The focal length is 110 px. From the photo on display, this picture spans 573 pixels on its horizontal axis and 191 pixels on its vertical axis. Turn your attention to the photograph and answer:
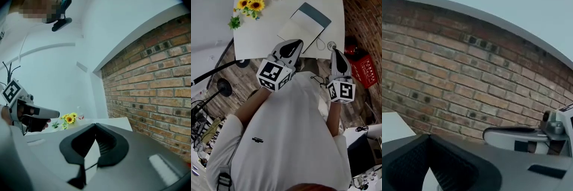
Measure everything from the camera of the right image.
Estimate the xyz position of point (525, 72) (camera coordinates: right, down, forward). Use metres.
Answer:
(0.314, -0.140, 0.758)

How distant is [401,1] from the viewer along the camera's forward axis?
1.383 ft

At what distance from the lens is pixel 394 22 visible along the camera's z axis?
445mm

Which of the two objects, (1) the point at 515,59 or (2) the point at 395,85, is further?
(1) the point at 515,59

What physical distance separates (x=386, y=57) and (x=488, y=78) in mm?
626

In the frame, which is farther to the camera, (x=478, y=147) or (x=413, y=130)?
(x=413, y=130)

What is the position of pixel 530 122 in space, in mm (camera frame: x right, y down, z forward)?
(392, 196, 869)

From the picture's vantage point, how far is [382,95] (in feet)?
1.720

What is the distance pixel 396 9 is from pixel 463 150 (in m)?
0.778

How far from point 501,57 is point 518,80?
0.184 metres

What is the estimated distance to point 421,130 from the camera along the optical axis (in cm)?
65.2

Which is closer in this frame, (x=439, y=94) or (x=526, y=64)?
(x=439, y=94)

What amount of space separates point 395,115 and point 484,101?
54.4 cm

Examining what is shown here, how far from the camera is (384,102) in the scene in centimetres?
53.9

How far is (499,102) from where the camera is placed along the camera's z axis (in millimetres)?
751

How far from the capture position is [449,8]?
0.474m

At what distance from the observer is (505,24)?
0.537 metres

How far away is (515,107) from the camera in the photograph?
796 millimetres

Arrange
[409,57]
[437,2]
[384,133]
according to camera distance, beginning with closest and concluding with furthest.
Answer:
[384,133], [437,2], [409,57]

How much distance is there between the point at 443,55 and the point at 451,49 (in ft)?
0.189

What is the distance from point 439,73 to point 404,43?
27.2cm

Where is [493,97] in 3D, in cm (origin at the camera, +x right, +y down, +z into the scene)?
(9.6, 1.4, 73.0)

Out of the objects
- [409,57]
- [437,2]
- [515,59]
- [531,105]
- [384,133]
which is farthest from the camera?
[531,105]
